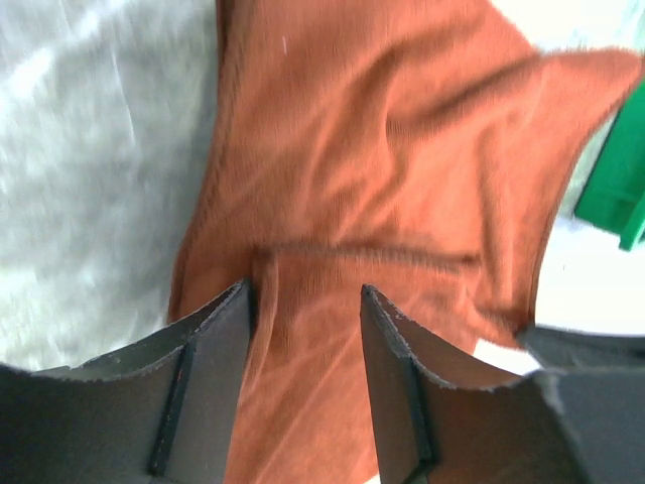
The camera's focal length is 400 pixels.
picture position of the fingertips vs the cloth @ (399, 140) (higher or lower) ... lower
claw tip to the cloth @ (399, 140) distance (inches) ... 3.7
